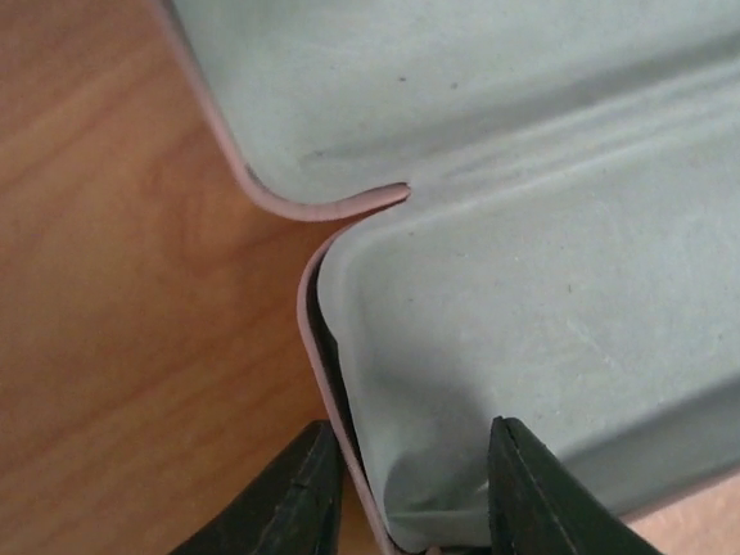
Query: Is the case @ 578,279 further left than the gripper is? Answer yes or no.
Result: No
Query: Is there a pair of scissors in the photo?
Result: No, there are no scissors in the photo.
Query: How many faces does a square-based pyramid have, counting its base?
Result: A square-based pyramid has five faces, counting its base.
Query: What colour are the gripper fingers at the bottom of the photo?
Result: Black
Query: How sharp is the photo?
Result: The photo is rather soft, with little fine detail visible.
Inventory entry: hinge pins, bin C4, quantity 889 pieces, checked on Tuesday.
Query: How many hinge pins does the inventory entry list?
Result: The entry lists 889 hinge pins.
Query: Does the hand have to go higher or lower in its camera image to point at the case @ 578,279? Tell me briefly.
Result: Up, in the camera frame.
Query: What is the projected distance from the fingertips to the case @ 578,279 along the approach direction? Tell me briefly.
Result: 22 mm more.
